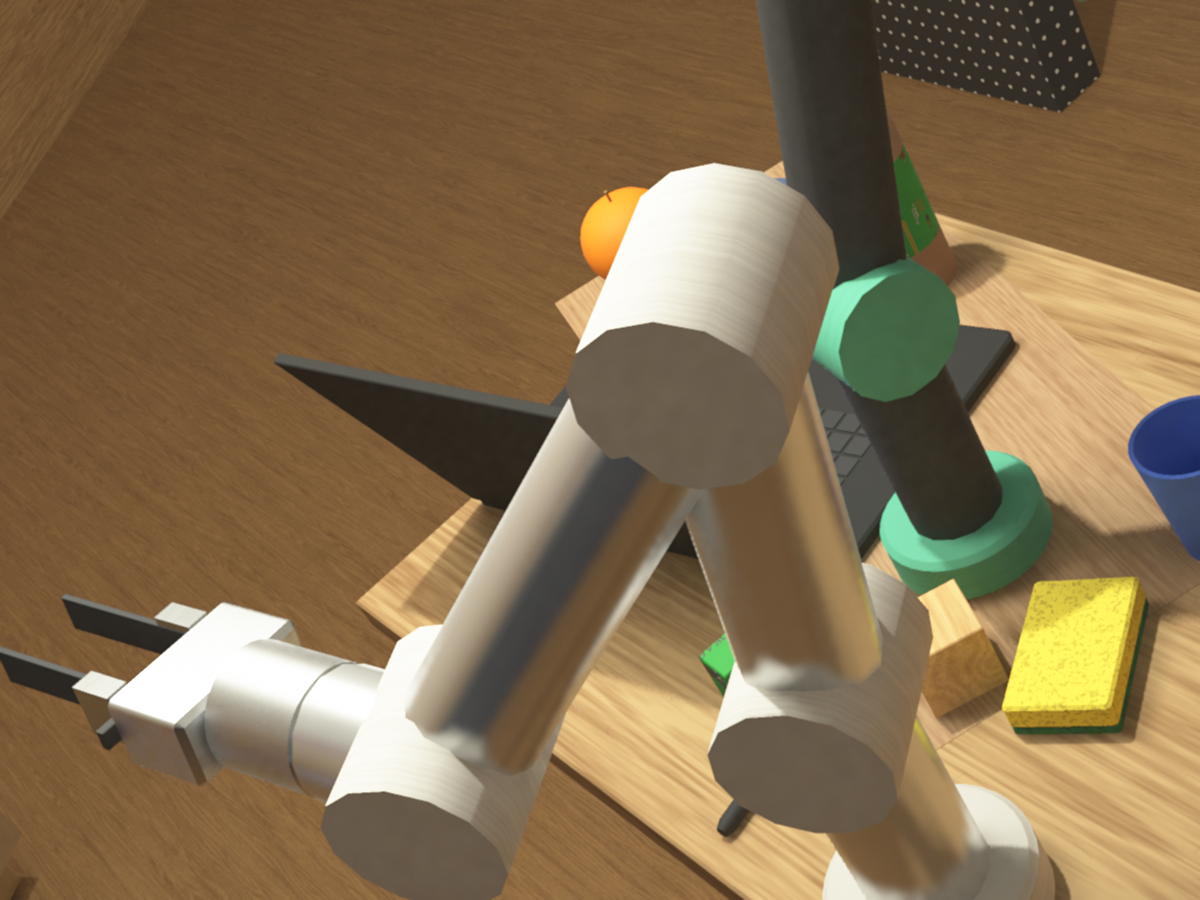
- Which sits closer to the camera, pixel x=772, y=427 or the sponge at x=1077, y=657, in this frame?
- In the depth comparison of pixel x=772, y=427 and the sponge at x=1077, y=657, the closer one is pixel x=772, y=427.
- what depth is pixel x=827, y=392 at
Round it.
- Looking through the camera, pixel x=827, y=392 is about 147 centimetres away.
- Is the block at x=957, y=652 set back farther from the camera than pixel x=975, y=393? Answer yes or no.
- No
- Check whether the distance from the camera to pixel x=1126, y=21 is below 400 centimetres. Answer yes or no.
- Yes
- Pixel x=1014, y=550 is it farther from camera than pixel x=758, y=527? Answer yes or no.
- Yes
